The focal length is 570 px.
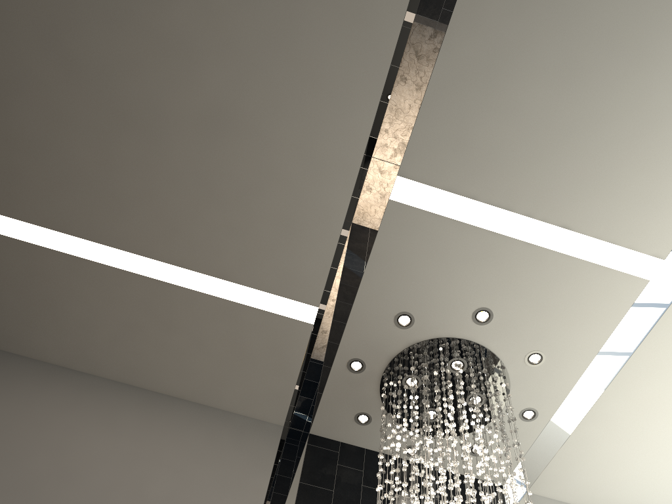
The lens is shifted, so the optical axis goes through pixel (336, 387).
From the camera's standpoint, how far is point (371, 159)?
4429 mm

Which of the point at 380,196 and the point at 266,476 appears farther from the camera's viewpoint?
the point at 266,476

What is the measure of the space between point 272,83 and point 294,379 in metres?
2.76

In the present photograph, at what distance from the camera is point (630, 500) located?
6.51 m

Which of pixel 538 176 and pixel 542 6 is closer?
pixel 542 6

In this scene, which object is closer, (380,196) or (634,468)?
(380,196)

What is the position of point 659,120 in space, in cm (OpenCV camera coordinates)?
(232, -192, 405)

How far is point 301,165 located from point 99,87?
63.9 inches

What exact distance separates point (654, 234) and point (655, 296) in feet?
1.93

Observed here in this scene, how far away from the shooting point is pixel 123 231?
503cm

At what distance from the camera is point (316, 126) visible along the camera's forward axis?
4.32m

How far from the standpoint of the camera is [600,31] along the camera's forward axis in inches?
148

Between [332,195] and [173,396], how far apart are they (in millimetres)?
2889

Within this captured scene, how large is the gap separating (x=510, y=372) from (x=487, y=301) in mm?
853

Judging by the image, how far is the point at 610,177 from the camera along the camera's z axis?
4.33 meters

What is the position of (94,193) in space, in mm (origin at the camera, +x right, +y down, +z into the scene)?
(-2068, -1665, 4839)

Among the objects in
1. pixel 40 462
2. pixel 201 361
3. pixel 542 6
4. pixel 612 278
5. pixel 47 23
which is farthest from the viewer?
pixel 201 361

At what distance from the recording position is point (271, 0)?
3841mm

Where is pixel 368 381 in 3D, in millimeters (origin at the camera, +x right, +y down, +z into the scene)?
(334, -65, 5814)

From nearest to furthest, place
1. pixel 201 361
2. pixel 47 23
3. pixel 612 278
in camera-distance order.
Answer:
pixel 47 23, pixel 612 278, pixel 201 361

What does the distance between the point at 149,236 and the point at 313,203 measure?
1.52 metres

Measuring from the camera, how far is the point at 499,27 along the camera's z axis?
3806 mm

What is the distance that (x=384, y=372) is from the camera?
5.71 metres
